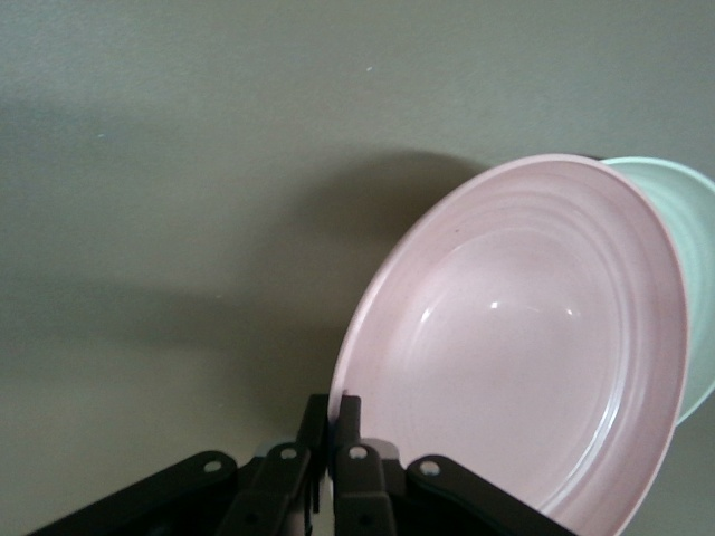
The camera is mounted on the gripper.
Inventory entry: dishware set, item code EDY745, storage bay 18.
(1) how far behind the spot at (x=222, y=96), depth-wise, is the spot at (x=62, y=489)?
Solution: Roughly 49 mm farther from the camera.
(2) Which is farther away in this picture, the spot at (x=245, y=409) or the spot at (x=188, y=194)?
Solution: My answer is the spot at (x=245, y=409).
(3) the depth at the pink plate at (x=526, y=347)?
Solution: The pink plate at (x=526, y=347) sits about 229 mm away.
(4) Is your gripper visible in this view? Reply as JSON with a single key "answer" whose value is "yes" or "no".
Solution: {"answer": "yes"}
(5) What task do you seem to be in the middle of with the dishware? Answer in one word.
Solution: Grasping
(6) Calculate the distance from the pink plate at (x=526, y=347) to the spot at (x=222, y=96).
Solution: It comes to 201 mm.
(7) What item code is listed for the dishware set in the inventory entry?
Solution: The item code listed for the dishware set is EDY745.
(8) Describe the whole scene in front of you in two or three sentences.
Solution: A black two-fingered gripper reaches in from the bottom of the view, with its tips at the rim of a round, glossy pink dish. A pale green dish is partly hidden behind the pink one on the right. The background is a plain grey surface with soft shadows falling to the left of the dishes.
